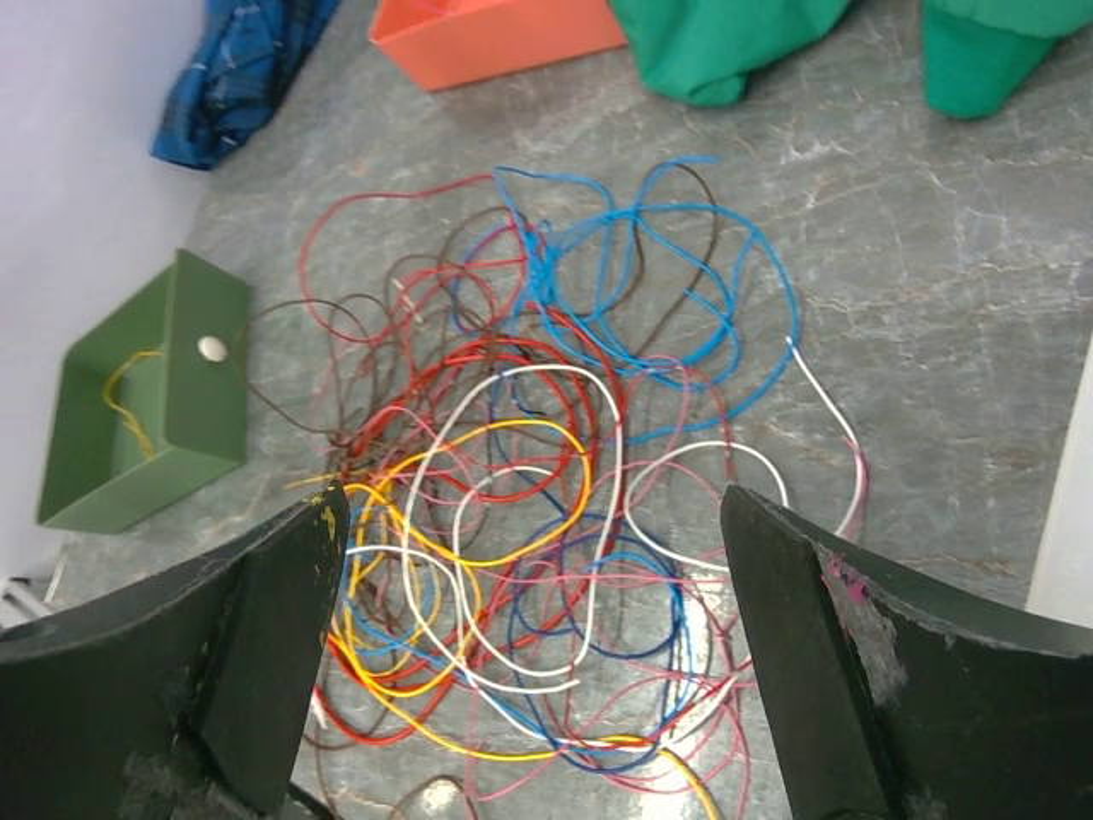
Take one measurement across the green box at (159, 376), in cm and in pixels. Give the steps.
True size: about 23.6 cm
Edges: (134, 524), (182, 250)
Size in pixels = sqrt((182 - 134)^2 + (524 - 250)^2) = 278 px
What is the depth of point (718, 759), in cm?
27.8
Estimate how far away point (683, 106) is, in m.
0.394
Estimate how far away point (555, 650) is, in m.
0.332
